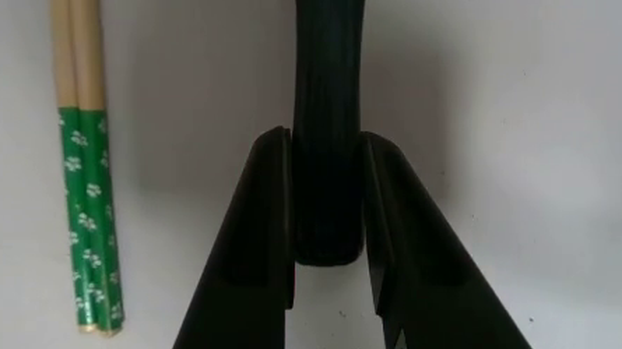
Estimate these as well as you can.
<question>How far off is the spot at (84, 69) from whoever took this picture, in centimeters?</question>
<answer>14.0 centimeters.</answer>
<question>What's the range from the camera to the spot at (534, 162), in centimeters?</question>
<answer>15.5 centimeters.</answer>
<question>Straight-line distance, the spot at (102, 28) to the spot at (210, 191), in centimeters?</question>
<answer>6.3 centimeters.</answer>
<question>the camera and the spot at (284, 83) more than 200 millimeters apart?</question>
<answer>No.</answer>
